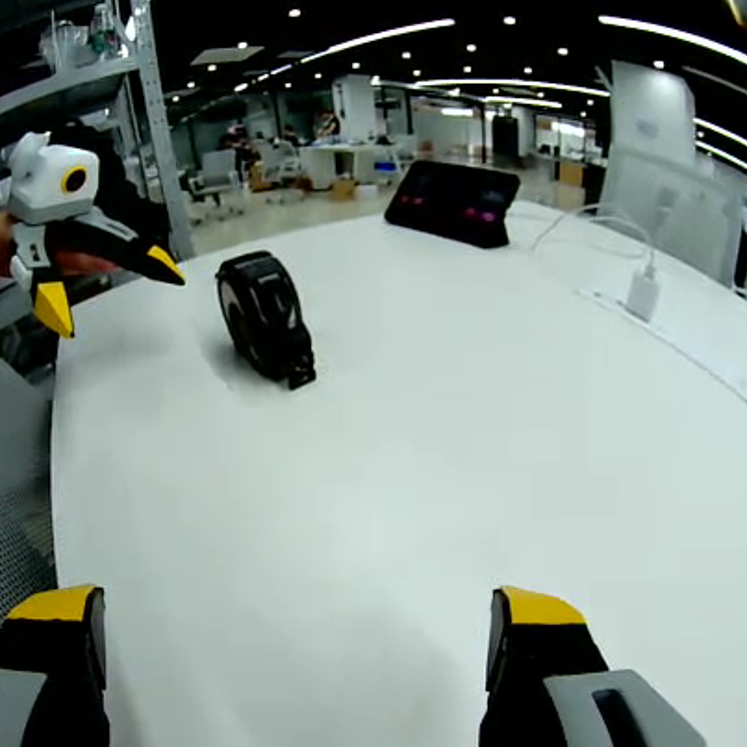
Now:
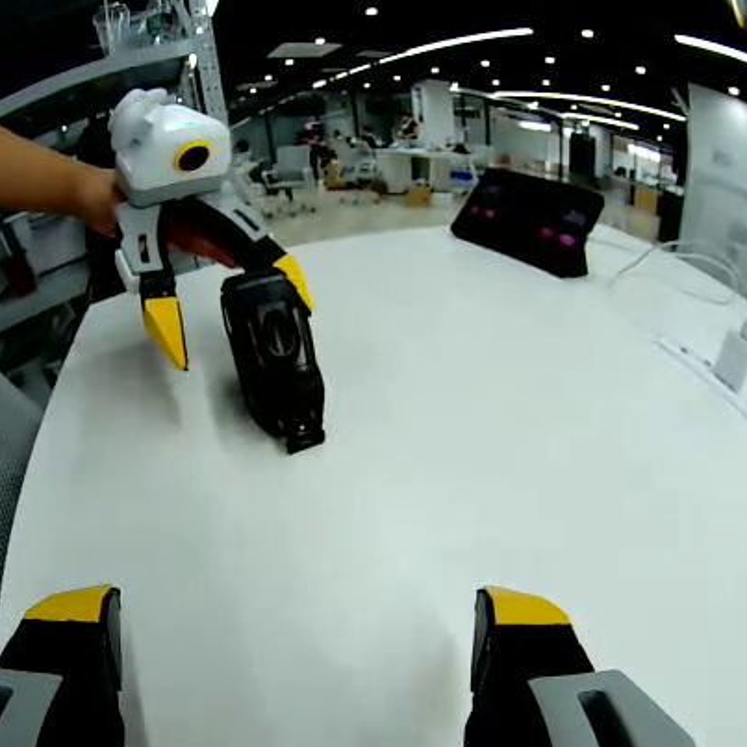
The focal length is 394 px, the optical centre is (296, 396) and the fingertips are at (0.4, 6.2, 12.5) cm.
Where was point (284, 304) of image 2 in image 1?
[277, 275]
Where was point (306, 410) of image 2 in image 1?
[299, 355]
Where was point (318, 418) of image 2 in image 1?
[309, 360]
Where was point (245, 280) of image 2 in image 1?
[240, 261]
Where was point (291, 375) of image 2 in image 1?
[285, 329]
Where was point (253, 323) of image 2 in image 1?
[255, 289]
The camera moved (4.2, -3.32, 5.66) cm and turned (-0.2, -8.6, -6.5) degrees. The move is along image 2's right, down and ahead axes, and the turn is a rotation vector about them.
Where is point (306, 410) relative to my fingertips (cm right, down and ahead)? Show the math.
In image 1: (299, 355)
Lens distortion: small
Without the rotation = (299, 355) rotated by (0.2, 8.6, 6.5) degrees = (363, 357)
Disparity in x = 363 - 306 = 57 px
Pixels from centre = 363 - 296 = 67 px
Depth = (focal length * move right - pixels from centre * move ahead) / disparity = (394 * 4.2 - 67 * 5.66) / 57 = (1654.8 - 379.22) / 57 = 1275.58 / 57 = 22.4 cm
Right of the camera = (x - centre x) * depth / focal length = (306 - 296) * 22.4 / 394 = 0.6 cm
Down from the camera = (y - centre y) * depth / focal length = (410 - 396) * 22.4 / 394 = 0.8 cm
Offset = (right, down, depth) - fingertips = (0.6, 0.8, 22.4) - (0.4, 6.2, 12.5) = (0.2, -5.4, 9.9) cm
Between the fingers? no
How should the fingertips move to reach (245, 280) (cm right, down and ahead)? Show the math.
In image 1: (240, 261)
Lens distortion: small
Without the rotation = (240, 261) rotated by (0.2, 8.6, 6.5) degrees = (315, 258)
Disparity in x = 315 - 245 = 70 px
Pixels from centre = 315 - 296 = 19 px
Depth = (focal length * move right - pixels from centre * move ahead) / disparity = (394 * 4.2 - 19 * 5.66) / 70 = (1654.8 - 107.54) / 70 = 1547.26 / 70 = 22.1 cm
Right of the camera ~ -3.0 cm
Down from the camera ~ -6.7 cm
Offset = (right, down, depth) - fingertips = (-3.0, -6.7, 22.1) - (0.4, 6.2, 12.5) = (-3.4, -12.9, 9.6) cm
Between the fingers? no
